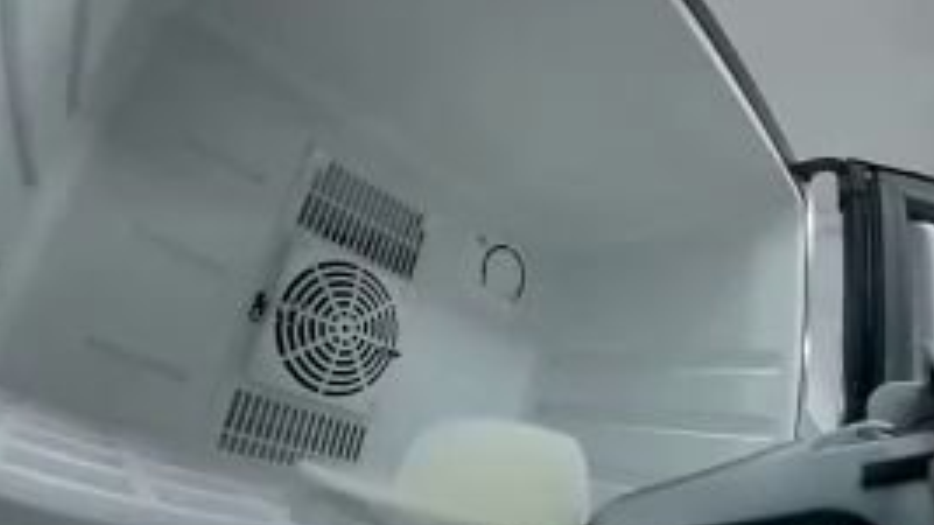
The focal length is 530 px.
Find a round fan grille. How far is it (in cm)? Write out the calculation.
Location: (334, 313)
Endpoints: (335, 260), (335, 397)
Apparent size = 397 − 260 = 137 px
Actual size ≈ 8.2 cm
Distance = focal length × actual size / apparent size = 530 × 8.2 / 137 = 31.7 cm
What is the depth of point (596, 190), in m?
0.35
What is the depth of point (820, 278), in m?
0.30
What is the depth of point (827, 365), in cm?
28.5
